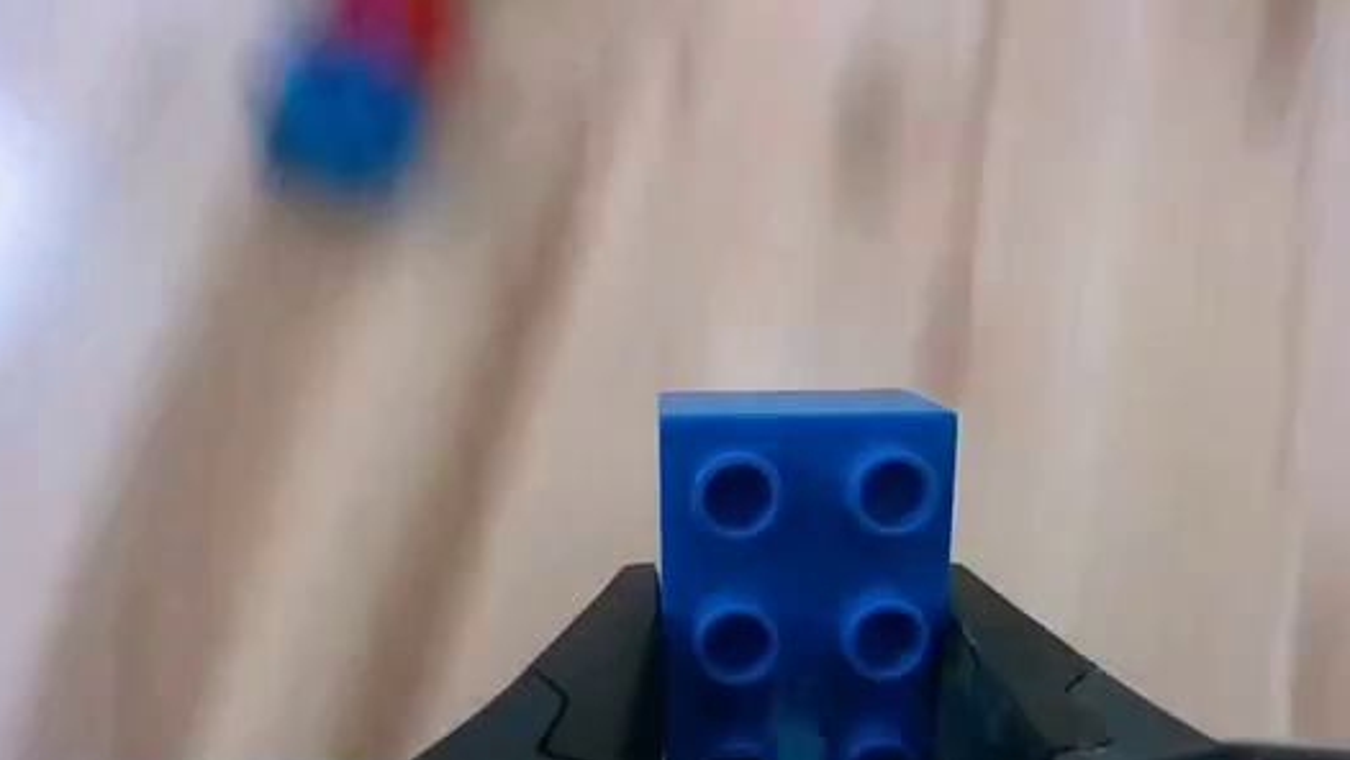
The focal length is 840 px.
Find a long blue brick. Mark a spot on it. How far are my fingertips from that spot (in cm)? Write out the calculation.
Where the fingertips would meet: at (777, 612), depth ~ 11.0 cm
Long blue brick: at (807, 473), depth ~ 8.6 cm
Forward = object depth - fingertip depth = 8.6 - 11.0 = -2.4 cm
Right of the fingertips ~ 0.1 cm
Down from the fingertips ~ -1.8 cm
Distance = sqrt(forward**2 + right**2 + down**2) = sqrt((-2.4)**2 + 0.1**2 + (-1.8)**2) = 3.0 cm
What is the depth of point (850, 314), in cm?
20.3
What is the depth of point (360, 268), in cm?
20.3
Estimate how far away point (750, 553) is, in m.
0.088
